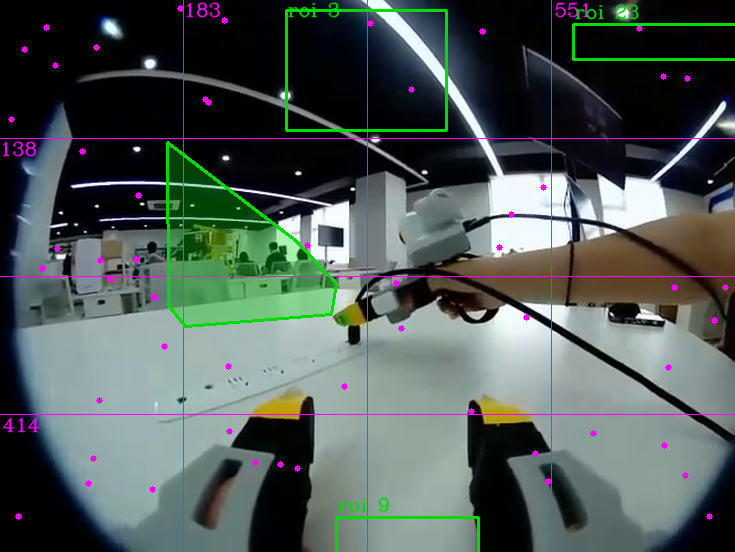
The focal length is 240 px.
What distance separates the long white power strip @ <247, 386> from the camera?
19.2 cm
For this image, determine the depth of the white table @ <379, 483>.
9.9 cm
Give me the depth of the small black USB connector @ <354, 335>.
32.7 cm
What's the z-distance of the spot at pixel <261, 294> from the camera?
207.7 cm
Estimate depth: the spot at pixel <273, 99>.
184.6 cm
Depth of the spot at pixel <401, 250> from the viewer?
464.2 cm
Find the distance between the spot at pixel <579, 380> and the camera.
17.7 cm
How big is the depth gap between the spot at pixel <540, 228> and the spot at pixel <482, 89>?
186.3 cm
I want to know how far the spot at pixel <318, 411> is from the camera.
17.0 cm
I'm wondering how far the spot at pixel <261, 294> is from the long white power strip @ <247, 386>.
215.4 cm
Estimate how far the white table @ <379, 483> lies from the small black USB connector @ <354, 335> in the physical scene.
23.5 cm
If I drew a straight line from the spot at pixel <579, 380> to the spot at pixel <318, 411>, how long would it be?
25.3 cm
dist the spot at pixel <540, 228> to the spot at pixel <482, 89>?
283.3 cm
